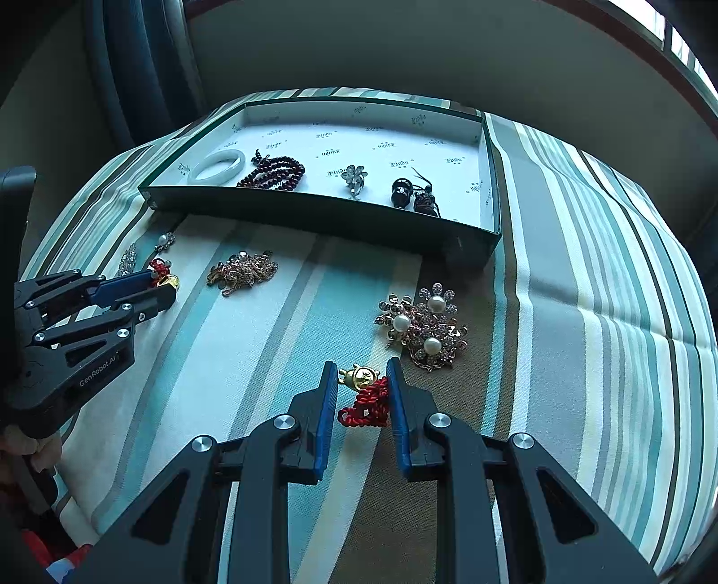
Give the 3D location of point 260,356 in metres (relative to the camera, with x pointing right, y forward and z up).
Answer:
(-0.058, 0.144, -0.031)

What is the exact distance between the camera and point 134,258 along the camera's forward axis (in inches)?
7.23

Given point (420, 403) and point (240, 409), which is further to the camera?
point (240, 409)

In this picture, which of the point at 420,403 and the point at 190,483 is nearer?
the point at 190,483

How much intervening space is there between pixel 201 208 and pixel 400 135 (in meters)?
0.225

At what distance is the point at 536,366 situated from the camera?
13.4cm

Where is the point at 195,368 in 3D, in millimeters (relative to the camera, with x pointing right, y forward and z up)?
(-101, 139, -40)

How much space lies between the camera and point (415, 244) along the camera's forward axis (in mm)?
169

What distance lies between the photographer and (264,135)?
28.6cm

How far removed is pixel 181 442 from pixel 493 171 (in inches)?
11.17

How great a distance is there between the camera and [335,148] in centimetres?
25.5

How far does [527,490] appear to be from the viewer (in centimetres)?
4.4

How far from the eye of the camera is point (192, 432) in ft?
0.390

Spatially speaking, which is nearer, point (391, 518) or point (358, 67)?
point (391, 518)

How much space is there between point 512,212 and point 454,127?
139 mm

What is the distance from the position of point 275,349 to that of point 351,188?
0.141 meters

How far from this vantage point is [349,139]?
0.266 metres

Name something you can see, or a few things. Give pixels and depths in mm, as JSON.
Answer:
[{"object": "red-corded gold figure charm", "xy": [362, 391], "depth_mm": 110}, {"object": "large three-pearl brooch", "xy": [424, 325], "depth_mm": 139}]
